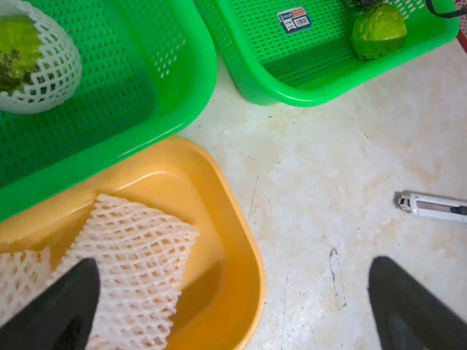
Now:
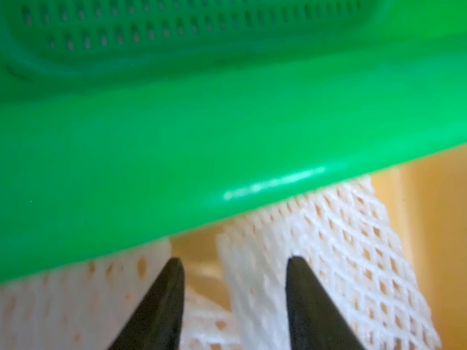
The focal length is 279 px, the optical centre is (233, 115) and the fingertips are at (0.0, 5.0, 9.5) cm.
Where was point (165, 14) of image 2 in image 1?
[31, 151]
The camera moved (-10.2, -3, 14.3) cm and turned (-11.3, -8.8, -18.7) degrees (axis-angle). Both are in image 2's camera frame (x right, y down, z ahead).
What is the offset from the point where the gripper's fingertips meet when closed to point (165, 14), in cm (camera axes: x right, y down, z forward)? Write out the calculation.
Same point in image 1: (31, 151)
Lens distortion: small
Without the rotation = (31, 151) rotated by (11.3, 8.8, 18.7) degrees = (95, 41)
Disparity in x = 95 − 165 = -70 px
Pixels from centre = 95 − 233 = -138 px
Depth = (focal length × move right − pixels from centre × move ahead) ÷ disparity = (279 × (-10.2) − (-138) × 14.3) ÷ (-70) = (-2845.8 − (-1973.4)) ÷ (-70) = -872.4 ÷ (-70) = 12.5 cm
Right of the camera ≈ -3.1 cm
Down from the camera ≈ -4.3 cm
Offset = (right, down, depth) − fingertips = (-3.1, -4.3, 12.5) − (0.0, 5.0, 9.5) = (-3.1, -9.3, 3.0) cm
Between the fingers? no
